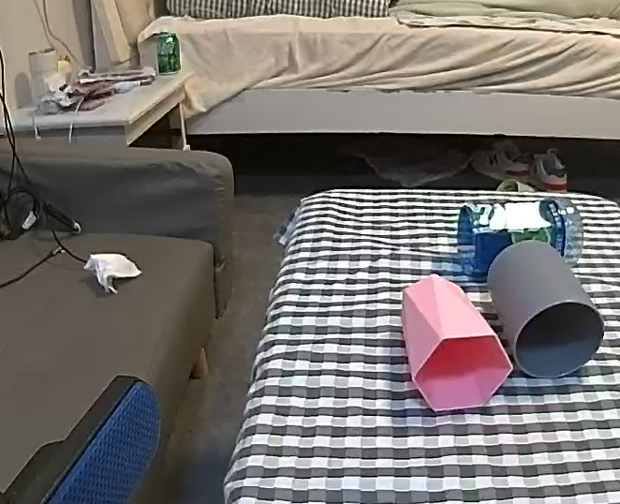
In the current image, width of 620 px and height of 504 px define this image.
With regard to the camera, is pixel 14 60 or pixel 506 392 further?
pixel 14 60

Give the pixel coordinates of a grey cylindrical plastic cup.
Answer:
(545, 316)

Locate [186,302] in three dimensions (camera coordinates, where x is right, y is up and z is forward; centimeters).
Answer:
(-20.3, -8.2, 93.0)

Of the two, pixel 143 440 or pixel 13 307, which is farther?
pixel 13 307

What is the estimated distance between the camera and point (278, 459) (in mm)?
350

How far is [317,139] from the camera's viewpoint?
213.9 centimetres

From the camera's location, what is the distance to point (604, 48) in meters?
1.536

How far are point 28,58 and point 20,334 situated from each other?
847 millimetres

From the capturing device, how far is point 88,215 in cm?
108.6

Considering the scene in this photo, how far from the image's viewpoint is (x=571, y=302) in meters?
0.371

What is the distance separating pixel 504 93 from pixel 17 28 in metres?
1.417

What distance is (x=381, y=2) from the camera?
171.0cm

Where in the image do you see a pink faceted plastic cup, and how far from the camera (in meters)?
[451,352], 0.362 meters

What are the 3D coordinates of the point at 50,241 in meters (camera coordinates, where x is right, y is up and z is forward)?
(-0.515, 0.015, 1.057)

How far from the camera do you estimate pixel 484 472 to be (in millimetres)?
329

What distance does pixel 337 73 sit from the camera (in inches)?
66.54

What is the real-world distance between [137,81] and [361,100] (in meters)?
0.670

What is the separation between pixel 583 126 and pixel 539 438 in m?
1.574

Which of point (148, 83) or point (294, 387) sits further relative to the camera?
point (148, 83)
